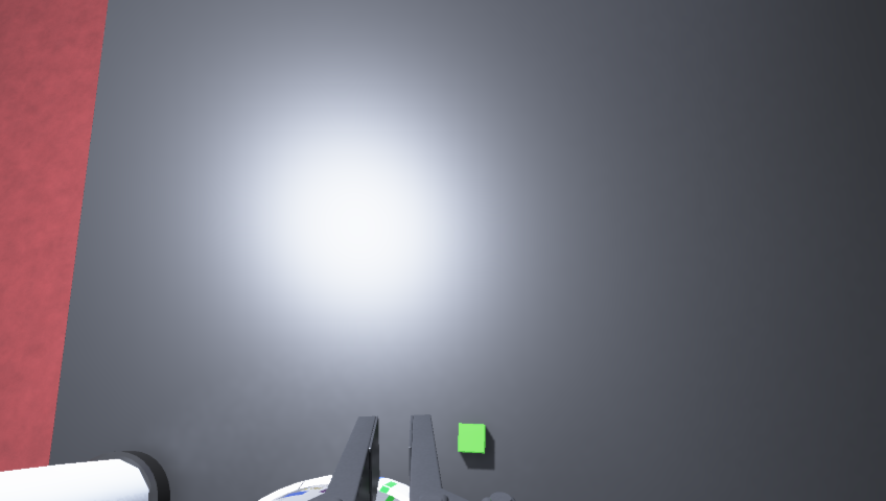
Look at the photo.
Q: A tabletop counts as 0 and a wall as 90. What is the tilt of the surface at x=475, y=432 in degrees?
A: 0
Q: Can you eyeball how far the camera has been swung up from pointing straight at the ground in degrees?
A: 21
